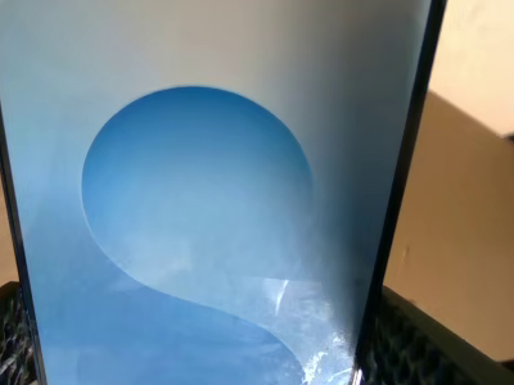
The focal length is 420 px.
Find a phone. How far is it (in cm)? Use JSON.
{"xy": [207, 57], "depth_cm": 7.0}
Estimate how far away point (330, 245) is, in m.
0.081
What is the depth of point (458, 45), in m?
0.648
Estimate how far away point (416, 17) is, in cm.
6.5
